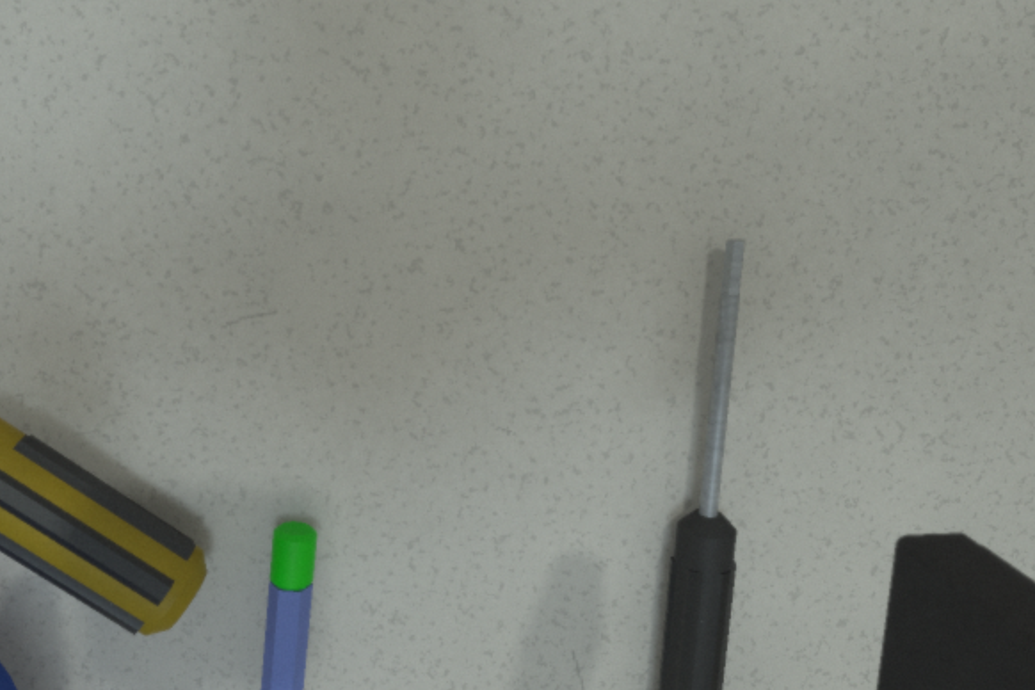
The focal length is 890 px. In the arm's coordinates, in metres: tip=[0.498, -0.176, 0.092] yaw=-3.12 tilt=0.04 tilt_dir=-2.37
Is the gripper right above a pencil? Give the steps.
Pencil: at (283, 662)
Where the gripper would land: (380, 416)
Offset right in the image ≈ -0.021 m
Offset up in the image ≈ -0.048 m
Image right, in the arm's axes = (cos(yaw), sin(yaw)) = (cos(-3.12), sin(-3.12)) = (-1.000, -0.022)
Image up, in the arm's axes = (-sin(yaw), cos(yaw)) = (0.022, -1.000)
Move = offset right · image right + offset up · image up = -0.021 · (-1.000, -0.022) + (-0.048) · (0.022, -1.000) = (0.020, 0.048) m
Target = tip + move = (0.498, -0.176) + (0.020, 0.048) = (0.518, -0.128) m
Length of the move = √(0.020² + 0.048²) = 0.052 m
Lined up (within 0.02 m)? 0.052 ≥ 0.02, so no
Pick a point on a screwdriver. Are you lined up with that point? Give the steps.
Screwdriver: at (701, 580)
Where the gripper would land: (380, 416)
Offset right in the image ≈ 0.061 m
Offset up in the image ≈ -0.032 m
Image right, in the arm's axes = (cos(yaw), sin(yaw)) = (cos(-3.12), sin(-3.12)) = (-1.000, -0.022)
Image up, in the arm's axes = (-sin(yaw), cos(yaw)) = (0.022, -1.000)
Move = offset right · image right + offset up · image up = 0.061 · (-1.000, -0.022) + (-0.032) · (0.022, -1.000) = (-0.062, 0.031) m
Target = tip + move = (0.498, -0.176) + (-0.062, 0.031) = (0.436, -0.145) m
Length of the move = √((-0.062)² + 0.031²) = 0.069 m
Lined up (within 0.02 m)? 0.069 ≥ 0.02, so no
